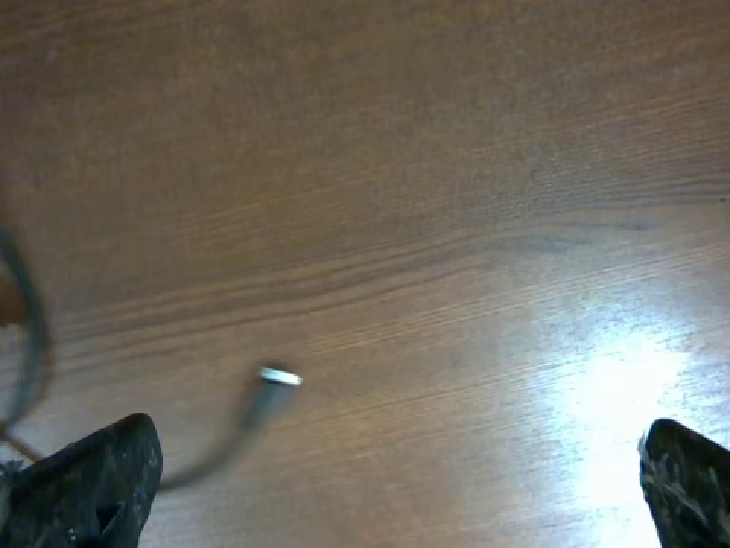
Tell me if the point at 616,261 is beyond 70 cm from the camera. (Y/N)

N

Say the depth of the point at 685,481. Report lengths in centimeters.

Looks like 7.8 cm.

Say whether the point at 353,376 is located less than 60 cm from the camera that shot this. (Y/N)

Y

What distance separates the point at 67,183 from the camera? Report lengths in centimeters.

That's 28.5 cm.

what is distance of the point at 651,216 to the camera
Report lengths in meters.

Maybe 0.277 m.

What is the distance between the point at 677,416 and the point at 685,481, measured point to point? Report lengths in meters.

~0.283 m

